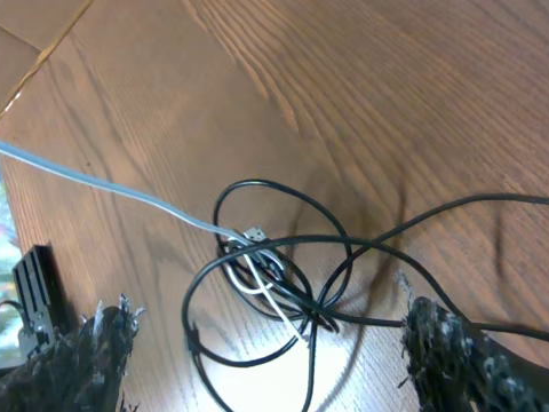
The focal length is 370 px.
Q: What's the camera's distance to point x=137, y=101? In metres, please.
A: 0.528 m.
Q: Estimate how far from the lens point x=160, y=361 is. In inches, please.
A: 15.9 in.
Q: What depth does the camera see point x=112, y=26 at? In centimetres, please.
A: 60.6 cm.
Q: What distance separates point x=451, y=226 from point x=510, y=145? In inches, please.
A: 3.1 in.
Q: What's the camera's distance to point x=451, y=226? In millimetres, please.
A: 308 mm.
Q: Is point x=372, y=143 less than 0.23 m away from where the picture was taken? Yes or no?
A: No.
